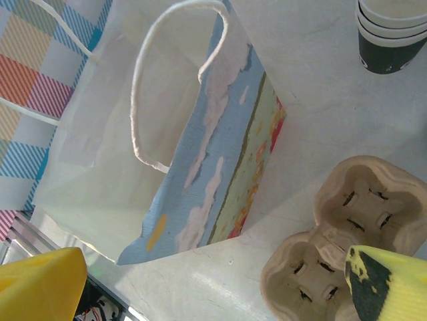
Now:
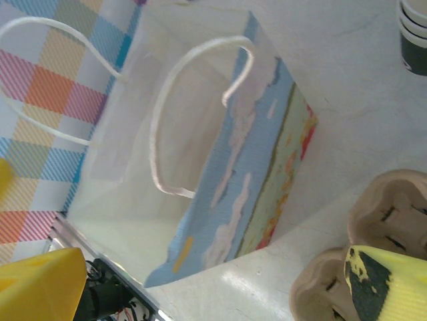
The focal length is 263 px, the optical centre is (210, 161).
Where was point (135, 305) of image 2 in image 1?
[103, 304]
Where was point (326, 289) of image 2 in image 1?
[294, 272]
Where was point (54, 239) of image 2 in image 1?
[13, 241]
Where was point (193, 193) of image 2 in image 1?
[168, 168]
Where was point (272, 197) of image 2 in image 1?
[243, 185]
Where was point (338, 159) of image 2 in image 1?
[305, 150]
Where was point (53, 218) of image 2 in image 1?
[12, 218]
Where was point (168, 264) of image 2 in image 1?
[142, 240]
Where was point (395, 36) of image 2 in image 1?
[354, 37]
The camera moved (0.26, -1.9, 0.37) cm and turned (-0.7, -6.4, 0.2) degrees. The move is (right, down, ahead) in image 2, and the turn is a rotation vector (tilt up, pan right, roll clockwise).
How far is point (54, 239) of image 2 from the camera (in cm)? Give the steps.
Same point in image 1: (13, 241)
Lens distortion: small
With the camera's turn undone = (13, 241) rotated by (0.7, 6.4, -0.2) degrees = (56, 233)
Parallax in y = 233 - 239 = -6 px, too small to triangulate
Depth ~ 71.0 cm
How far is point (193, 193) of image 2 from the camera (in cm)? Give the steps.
Same point in image 1: (168, 168)
Lens distortion: small
With the camera's turn undone = (168, 168) rotated by (0.7, 6.4, -0.2) degrees = (198, 165)
Parallax in y = 165 - 193 = -28 px
Pixels from centre = 165 - 161 = 4 px
Depth = (focal length * move down - pixels from centre * move ahead) / parallax = (263 * (-1.9) - 4 * 0.37) / (-28) = (-499.7 - 1.48) / (-28) = -501.18 / (-28) = 17.9 cm
